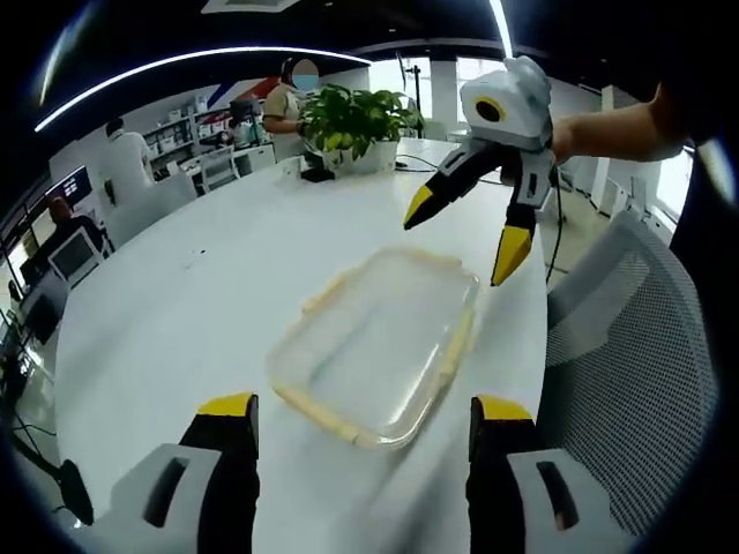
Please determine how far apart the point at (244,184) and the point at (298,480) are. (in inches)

39.9 in

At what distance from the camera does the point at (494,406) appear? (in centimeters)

8.7 cm

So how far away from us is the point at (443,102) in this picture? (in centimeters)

425.0 cm

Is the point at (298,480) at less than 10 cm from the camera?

Nope

